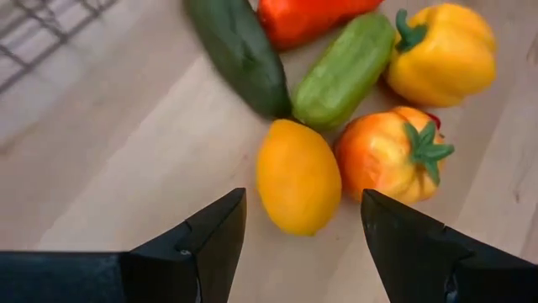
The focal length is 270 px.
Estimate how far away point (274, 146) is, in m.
0.186
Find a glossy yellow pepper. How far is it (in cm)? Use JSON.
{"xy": [441, 52], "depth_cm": 21.4}
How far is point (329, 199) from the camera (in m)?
0.186
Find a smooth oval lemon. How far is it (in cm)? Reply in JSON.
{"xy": [298, 176], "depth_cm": 17.8}
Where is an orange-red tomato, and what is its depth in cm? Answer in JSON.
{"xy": [388, 162], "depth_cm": 19.1}
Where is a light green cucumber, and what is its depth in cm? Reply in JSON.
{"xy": [344, 69], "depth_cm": 20.1}
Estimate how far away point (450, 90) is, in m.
0.234
